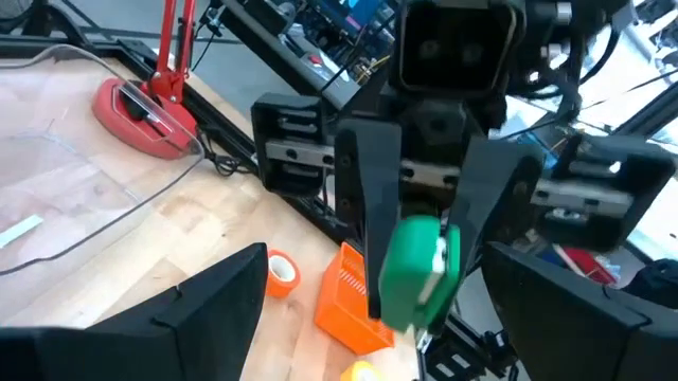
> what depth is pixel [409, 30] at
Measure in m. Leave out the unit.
0.145
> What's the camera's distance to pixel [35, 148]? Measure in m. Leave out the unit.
0.352
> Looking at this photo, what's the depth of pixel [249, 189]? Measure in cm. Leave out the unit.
58.3
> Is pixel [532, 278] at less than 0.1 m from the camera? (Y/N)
Y.
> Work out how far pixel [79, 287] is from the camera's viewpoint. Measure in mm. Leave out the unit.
290
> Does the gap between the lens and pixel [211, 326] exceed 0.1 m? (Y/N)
N.
